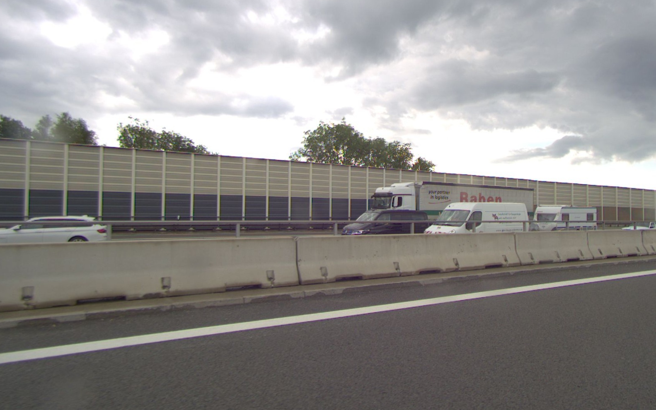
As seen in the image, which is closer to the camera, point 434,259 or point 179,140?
point 434,259

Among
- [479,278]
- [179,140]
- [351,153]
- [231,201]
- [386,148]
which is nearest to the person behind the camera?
[479,278]

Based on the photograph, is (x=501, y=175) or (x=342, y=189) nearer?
(x=342, y=189)

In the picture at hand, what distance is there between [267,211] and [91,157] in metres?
13.0

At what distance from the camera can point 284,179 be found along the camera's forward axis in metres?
35.5

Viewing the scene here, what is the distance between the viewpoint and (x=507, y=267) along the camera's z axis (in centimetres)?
967

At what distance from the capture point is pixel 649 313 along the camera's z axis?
557cm

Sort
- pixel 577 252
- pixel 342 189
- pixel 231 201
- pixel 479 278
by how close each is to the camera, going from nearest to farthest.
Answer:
1. pixel 479 278
2. pixel 577 252
3. pixel 231 201
4. pixel 342 189

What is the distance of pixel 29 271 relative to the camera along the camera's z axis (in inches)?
223

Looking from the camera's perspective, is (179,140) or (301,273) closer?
(301,273)

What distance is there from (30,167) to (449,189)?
2926cm

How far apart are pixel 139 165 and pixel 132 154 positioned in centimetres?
83

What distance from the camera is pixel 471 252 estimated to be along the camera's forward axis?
944 centimetres

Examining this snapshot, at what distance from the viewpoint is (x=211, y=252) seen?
6731 mm

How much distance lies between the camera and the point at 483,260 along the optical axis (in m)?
9.47

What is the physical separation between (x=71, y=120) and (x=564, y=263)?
8420cm

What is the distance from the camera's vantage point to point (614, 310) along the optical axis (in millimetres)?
5846

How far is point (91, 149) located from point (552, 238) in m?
29.2

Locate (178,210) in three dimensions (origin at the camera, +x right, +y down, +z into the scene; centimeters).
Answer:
(-1127, 41, 3153)

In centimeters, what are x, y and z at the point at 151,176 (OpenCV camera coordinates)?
(-1295, -201, 3071)

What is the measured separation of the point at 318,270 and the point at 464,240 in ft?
12.8

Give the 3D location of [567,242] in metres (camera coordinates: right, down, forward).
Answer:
(6.81, 1.04, 11.26)

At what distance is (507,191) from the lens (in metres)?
35.3
